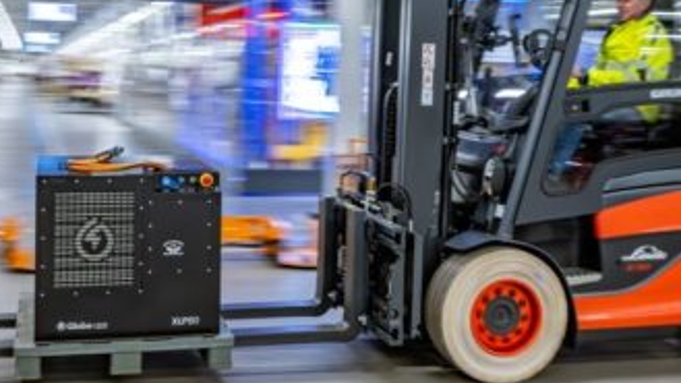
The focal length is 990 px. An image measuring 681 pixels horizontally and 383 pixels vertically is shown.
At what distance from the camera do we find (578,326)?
4757 mm

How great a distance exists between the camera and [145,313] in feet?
14.6

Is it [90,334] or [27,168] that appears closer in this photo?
[90,334]

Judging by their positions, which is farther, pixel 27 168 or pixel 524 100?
pixel 27 168

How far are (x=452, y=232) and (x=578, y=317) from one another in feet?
2.34

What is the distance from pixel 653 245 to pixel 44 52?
115 ft

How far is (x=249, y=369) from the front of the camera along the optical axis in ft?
15.9

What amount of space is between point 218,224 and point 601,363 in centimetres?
210

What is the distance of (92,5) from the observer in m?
30.6

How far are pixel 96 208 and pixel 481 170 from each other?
1.90m

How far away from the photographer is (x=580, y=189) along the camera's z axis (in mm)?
4746

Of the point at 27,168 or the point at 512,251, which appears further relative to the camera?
the point at 27,168

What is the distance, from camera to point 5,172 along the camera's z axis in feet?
45.3

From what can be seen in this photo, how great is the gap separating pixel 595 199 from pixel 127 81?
22635 mm

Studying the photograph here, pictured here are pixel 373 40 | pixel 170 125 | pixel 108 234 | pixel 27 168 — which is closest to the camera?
pixel 108 234

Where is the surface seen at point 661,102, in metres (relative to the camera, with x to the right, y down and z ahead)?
(1.50, -0.42, 4.68)

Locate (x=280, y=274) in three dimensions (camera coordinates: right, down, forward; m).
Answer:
(-0.45, 0.61, 7.42)

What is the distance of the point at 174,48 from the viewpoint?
60.1 ft

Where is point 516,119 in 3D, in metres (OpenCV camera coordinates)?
(0.84, -0.35, 4.74)

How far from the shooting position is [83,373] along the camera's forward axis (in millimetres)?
4638

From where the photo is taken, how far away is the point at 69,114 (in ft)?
101

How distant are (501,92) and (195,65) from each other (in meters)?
11.5

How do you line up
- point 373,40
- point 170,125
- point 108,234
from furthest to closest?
point 170,125 → point 373,40 → point 108,234
